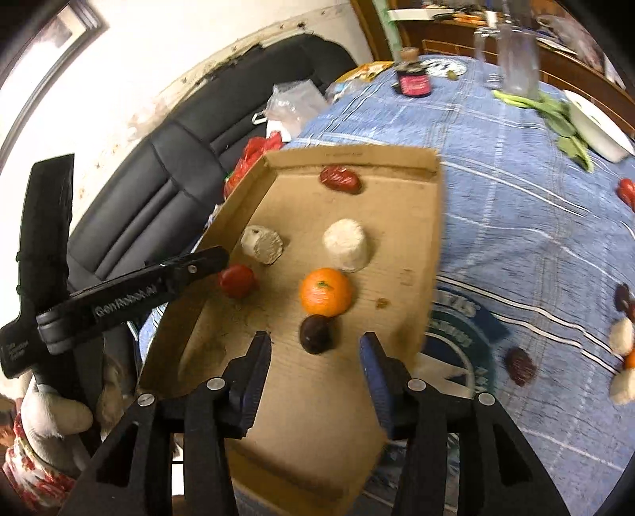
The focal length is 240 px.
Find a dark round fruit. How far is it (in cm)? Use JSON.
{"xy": [316, 339], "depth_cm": 15.5}
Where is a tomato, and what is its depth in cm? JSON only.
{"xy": [237, 280], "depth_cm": 20.2}
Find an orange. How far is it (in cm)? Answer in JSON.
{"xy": [325, 291], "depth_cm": 16.2}
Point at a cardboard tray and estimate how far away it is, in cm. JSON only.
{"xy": [309, 452], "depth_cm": 13.8}
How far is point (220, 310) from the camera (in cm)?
22.1
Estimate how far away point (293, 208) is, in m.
0.253
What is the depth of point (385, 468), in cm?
12.0
